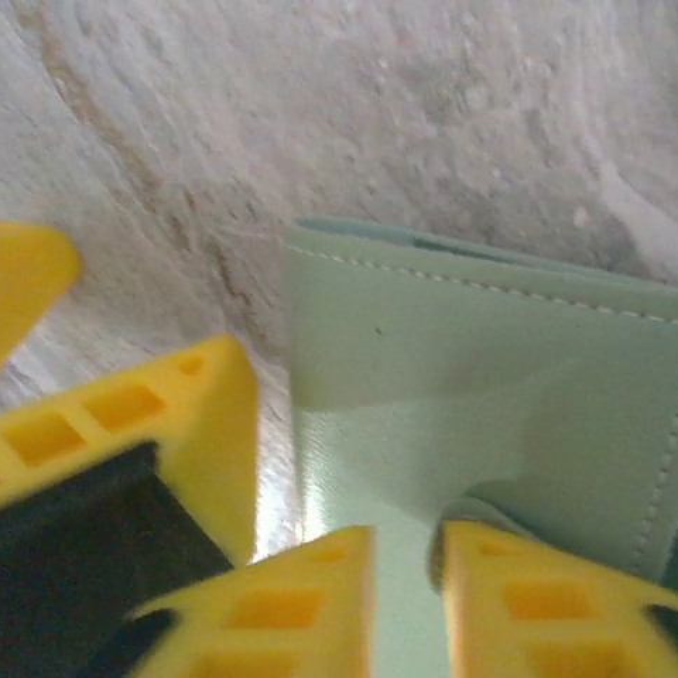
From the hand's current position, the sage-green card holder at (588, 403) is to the right.
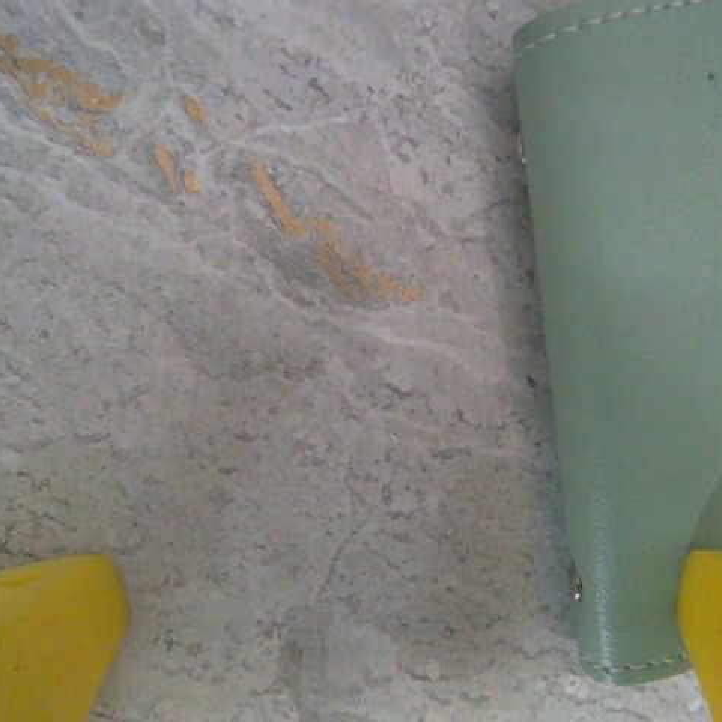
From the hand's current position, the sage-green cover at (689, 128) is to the right.
